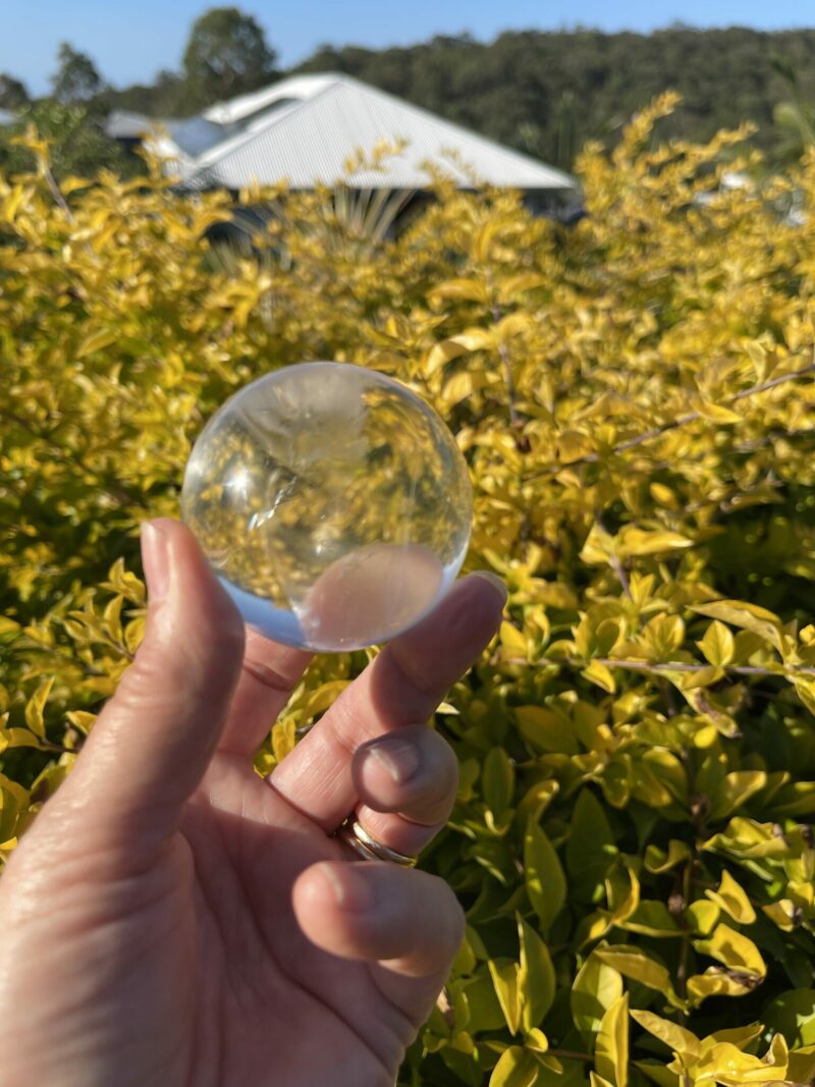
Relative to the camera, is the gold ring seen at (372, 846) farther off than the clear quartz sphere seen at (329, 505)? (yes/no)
Yes
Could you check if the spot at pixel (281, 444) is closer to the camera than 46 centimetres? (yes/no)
Yes
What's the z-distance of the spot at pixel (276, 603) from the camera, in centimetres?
Roughly 18.2 centimetres from the viewpoint.
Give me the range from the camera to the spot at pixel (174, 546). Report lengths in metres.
Close to 0.164 metres.
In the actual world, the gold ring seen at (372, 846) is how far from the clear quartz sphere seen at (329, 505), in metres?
~0.083 metres
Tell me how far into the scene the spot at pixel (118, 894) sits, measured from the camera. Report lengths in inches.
Its depth is about 6.8 inches.
